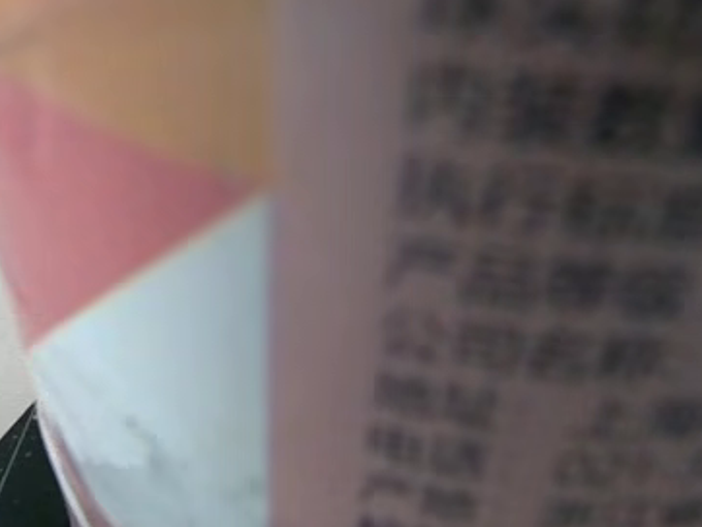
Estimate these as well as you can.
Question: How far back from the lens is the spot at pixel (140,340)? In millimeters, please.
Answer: Along the camera's viewing axis, the spot at pixel (140,340) is 60 mm out.

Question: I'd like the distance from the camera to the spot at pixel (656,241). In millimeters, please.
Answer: In this image, the depth of the spot at pixel (656,241) is roughly 59 mm.

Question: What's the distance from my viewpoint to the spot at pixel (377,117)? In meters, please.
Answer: The depth of the spot at pixel (377,117) is 0.055 m.

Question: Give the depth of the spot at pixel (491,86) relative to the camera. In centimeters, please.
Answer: The z-distance from the camera to the spot at pixel (491,86) is 5.5 cm.

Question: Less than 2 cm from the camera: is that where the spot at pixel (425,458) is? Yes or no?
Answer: No.

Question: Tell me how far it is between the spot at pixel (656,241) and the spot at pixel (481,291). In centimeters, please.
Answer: The distance from the spot at pixel (656,241) to the spot at pixel (481,291) is 1.4 cm.

